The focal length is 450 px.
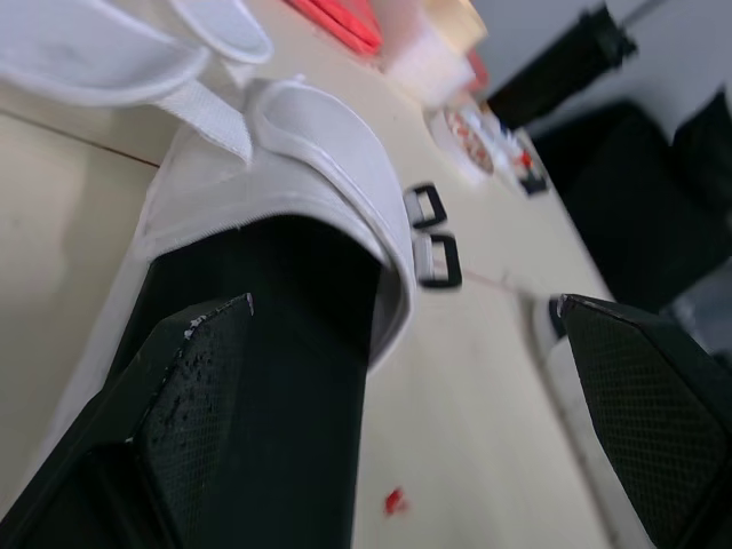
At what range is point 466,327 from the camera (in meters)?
0.315

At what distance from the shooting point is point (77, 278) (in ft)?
0.461

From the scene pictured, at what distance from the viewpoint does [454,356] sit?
28.4 centimetres

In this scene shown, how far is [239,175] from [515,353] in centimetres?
28.4

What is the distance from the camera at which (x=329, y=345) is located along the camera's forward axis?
16.0 centimetres

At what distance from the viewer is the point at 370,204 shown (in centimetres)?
14.0

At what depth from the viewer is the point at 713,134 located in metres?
0.855

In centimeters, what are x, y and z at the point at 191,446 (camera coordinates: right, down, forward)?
(-2.7, 2.6, 6.8)

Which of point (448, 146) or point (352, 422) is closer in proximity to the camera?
point (352, 422)

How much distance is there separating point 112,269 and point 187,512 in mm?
110

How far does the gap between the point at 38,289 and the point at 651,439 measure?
0.511ft

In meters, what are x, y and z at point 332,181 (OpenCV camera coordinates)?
(-0.011, -0.028, 0.136)

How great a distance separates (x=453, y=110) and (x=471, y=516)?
1.318 feet

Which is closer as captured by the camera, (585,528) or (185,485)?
(185,485)

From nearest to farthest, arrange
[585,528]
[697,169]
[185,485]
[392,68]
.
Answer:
[185,485] → [585,528] → [392,68] → [697,169]

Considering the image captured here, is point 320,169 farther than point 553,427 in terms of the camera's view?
No

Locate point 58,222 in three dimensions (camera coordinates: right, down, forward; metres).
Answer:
(-0.102, -0.017, 0.146)

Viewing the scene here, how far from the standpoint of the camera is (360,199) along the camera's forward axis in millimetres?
140

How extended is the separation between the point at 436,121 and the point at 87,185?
367mm

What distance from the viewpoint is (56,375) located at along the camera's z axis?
0.401 ft

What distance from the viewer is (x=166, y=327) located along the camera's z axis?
7.3 cm

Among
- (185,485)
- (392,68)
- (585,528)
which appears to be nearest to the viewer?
(185,485)

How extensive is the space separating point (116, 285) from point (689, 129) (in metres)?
1.084
